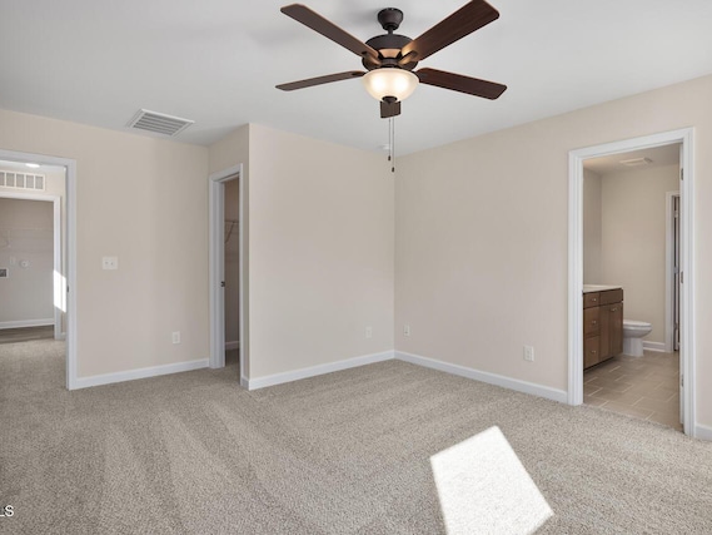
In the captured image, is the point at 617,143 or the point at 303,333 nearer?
the point at 617,143

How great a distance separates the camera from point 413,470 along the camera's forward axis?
7.62 feet

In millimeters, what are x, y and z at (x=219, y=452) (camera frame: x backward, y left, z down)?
(-2566, 829, 1130)

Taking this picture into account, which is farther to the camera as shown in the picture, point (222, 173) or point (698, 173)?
point (222, 173)

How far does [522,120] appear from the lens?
11.8 feet

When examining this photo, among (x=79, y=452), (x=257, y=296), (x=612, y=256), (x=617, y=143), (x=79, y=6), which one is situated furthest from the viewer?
(x=612, y=256)

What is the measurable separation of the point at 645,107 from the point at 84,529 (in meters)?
4.15

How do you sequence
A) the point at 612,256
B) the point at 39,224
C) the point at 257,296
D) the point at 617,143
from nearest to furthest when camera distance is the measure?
the point at 617,143 → the point at 257,296 → the point at 612,256 → the point at 39,224

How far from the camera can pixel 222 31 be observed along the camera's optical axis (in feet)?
7.38

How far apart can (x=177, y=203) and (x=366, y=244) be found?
2072 mm

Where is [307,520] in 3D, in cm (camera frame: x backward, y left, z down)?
(-189, 22, 115)

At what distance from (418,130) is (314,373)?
262 centimetres

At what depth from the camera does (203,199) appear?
4.61m

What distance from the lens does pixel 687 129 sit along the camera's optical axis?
2.73m

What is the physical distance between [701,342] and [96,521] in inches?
143

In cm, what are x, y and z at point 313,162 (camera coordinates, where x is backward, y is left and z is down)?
(-429, 43, -108)

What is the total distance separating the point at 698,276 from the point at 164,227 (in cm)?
464

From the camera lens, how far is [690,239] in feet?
8.91

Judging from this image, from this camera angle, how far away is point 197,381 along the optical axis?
408cm

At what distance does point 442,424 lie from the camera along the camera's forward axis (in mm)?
2965

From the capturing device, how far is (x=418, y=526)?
1832 mm

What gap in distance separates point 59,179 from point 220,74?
4.93m

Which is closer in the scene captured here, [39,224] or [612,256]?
[612,256]
